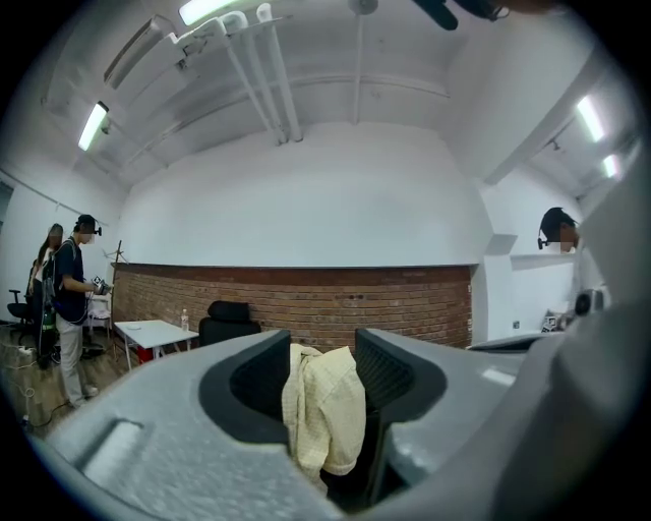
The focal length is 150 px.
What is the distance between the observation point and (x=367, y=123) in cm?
145.6

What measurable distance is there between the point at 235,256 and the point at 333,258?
0.85 meters

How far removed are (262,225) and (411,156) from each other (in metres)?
1.65

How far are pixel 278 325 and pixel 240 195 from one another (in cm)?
127.2

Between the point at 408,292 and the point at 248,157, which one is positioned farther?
the point at 248,157

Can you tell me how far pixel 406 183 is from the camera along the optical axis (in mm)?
1255

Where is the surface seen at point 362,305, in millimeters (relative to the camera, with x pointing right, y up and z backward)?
(294, -378, -1178)

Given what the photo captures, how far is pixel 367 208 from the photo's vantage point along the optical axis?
48.32 inches

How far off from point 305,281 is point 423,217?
1157mm

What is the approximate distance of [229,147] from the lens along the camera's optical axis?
1542 millimetres

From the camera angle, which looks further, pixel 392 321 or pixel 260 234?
pixel 260 234

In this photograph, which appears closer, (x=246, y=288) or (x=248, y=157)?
(x=246, y=288)

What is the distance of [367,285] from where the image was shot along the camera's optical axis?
120.9 centimetres

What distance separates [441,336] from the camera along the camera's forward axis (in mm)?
1073

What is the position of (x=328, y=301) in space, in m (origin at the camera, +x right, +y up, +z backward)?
(0.018, -0.347, -1.204)

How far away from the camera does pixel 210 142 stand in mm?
1533

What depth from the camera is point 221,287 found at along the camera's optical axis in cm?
129.6

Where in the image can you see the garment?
[326,407]
